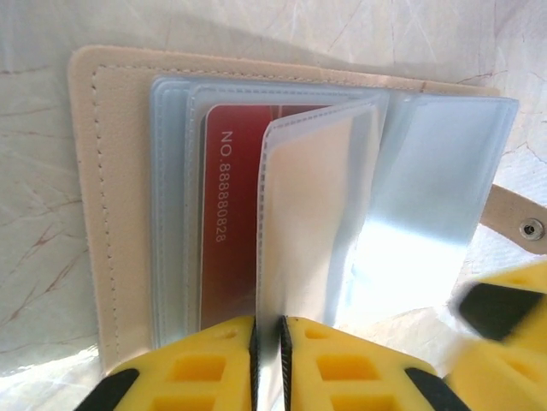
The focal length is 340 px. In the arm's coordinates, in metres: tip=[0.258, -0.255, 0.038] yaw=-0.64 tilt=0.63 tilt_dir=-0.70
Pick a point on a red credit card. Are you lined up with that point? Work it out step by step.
Red credit card: pixel (226, 232)
Going straight down, the gripper lands at: (268, 330)
Gap right in the picture ≈ -0.005 m
Gap up in the picture ≈ 0.029 m
Picture right, in the arm's axes = (cos(yaw), sin(yaw)) = (cos(-0.64), sin(-0.64)) = (0.802, -0.597)
Picture up, in the arm's axes = (-sin(yaw), cos(yaw)) = (0.597, 0.802)
Move = gap right * picture right + gap up * picture up = -0.005 * (0.802, -0.597) + 0.029 * (0.597, 0.802) = (0.013, 0.026) m
Target = tip + move = (0.258, -0.255) + (0.013, 0.026) = (0.271, -0.229) m
Length of the move = sqrt(0.013^2 + 0.026^2) = 0.029 m
Lined up (within 0.02 m)? 0.029 >= 0.02, so no
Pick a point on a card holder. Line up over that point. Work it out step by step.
Card holder: pixel (120, 215)
Going straight down, the gripper lands at: (268, 330)
Gap right in the picture ≈ -0.027 m
Gap up in the picture ≈ 0.037 m
Picture right, in the arm's axes = (cos(yaw), sin(yaw)) = (cos(-0.64), sin(-0.64)) = (0.802, -0.597)
Picture up, in the arm's axes = (-sin(yaw), cos(yaw)) = (0.597, 0.802)
Move = gap right * picture right + gap up * picture up = -0.027 * (0.802, -0.597) + 0.037 * (0.597, 0.802) = (0.000, 0.046) m
Target = tip + move = (0.258, -0.255) + (0.000, 0.046) = (0.258, -0.209) m
Length of the move = sqrt(0.000^2 + 0.046^2) = 0.046 m
Lined up before the move (within 0.02 m)? 0.046 >= 0.02, so no
